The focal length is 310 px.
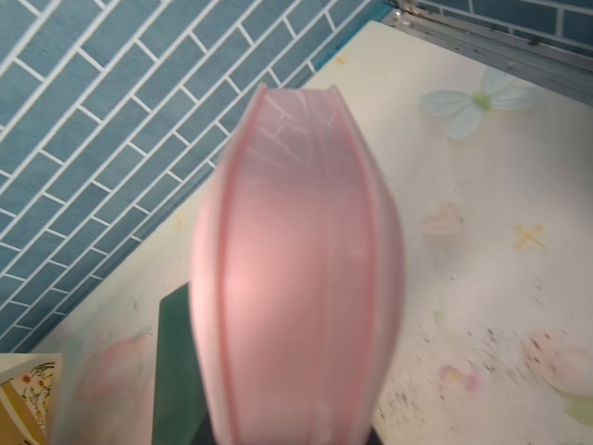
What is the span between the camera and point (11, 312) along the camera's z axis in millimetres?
618

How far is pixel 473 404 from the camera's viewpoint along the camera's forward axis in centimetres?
24.3

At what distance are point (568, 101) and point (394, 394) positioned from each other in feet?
0.983

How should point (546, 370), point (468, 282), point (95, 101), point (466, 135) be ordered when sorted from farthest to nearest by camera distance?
point (95, 101) > point (466, 135) > point (468, 282) > point (546, 370)

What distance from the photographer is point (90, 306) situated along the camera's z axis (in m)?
0.593

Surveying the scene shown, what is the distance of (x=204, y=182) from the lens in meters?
0.562

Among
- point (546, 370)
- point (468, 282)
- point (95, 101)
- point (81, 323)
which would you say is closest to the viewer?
point (546, 370)

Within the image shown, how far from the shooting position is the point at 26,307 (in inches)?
24.56

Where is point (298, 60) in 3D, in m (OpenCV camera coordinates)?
(0.002, -0.252, 0.502)

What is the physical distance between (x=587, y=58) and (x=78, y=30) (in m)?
0.593

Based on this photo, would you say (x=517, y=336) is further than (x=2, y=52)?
No

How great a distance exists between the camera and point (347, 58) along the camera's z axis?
1.650ft

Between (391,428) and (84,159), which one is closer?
(391,428)

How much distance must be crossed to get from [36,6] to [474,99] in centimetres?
52.9

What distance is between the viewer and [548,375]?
0.230 metres

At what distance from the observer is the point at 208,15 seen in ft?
1.350

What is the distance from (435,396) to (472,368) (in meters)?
0.036

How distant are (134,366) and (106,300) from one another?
183 mm

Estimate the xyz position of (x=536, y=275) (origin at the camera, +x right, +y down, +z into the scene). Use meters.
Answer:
(0.188, 0.039, 0.256)

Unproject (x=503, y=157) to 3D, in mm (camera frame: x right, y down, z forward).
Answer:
(199, -59, 308)

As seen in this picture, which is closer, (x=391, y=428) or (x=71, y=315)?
(x=391, y=428)

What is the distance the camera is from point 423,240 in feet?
1.025

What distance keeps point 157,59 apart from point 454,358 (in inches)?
19.35
